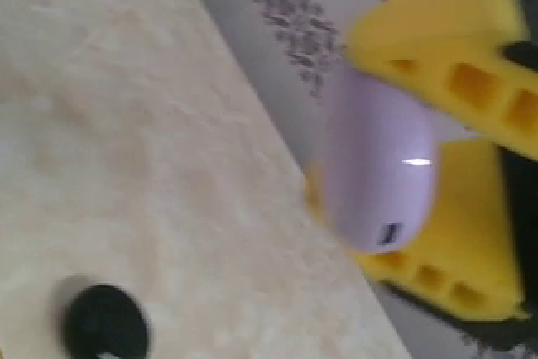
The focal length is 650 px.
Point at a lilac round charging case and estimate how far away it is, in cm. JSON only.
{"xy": [378, 159], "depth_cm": 13.4}
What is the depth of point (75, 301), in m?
0.319
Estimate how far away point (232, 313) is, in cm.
45.0
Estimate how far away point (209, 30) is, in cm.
73.8
